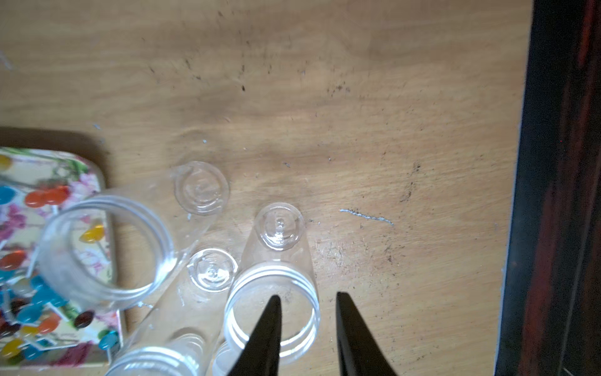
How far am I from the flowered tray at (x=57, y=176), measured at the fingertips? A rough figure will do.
252 mm away.
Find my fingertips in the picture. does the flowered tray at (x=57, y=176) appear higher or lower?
The flowered tray at (x=57, y=176) is higher in the picture.
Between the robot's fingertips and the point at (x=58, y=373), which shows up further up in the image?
In the image, the robot's fingertips appear further up.
